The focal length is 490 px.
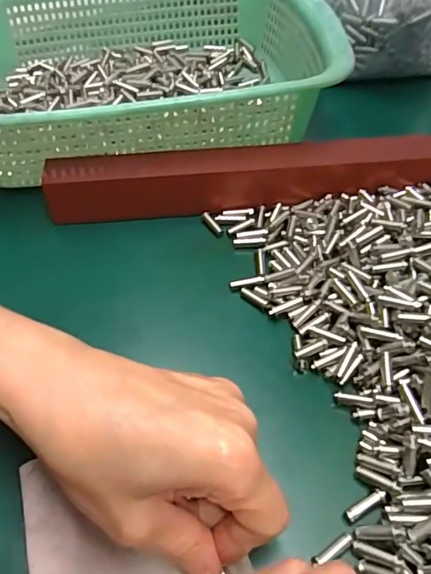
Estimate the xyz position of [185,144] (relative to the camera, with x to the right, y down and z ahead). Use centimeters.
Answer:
(-2.1, -9.9, 33.4)

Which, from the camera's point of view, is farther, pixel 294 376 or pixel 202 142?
pixel 202 142

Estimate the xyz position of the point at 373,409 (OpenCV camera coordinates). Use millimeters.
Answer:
(79, 61, 250)

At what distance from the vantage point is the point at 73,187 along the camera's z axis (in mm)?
315

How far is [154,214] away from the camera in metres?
0.343

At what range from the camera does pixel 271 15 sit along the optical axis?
0.434 meters

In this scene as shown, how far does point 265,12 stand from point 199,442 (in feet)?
1.347

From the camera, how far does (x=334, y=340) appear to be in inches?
10.70

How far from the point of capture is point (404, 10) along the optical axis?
1.248 feet

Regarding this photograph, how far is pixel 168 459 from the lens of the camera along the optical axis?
0.171 meters

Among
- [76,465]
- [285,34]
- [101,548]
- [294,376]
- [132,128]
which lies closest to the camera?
[76,465]

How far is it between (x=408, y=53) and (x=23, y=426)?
42.0 cm

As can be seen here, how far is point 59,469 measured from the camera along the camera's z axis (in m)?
0.173

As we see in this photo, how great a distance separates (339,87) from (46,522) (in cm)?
41.9

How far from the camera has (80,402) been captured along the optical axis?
174mm

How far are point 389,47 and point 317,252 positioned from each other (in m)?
0.229

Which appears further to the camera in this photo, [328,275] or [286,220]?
[286,220]

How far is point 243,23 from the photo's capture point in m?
0.460

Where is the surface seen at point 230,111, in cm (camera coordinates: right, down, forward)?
(0.9, -11.7, 31.9)

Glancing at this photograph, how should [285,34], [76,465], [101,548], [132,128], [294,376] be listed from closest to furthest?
[76,465], [101,548], [294,376], [132,128], [285,34]

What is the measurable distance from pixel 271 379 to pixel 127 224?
151 mm

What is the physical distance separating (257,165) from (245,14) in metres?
0.225
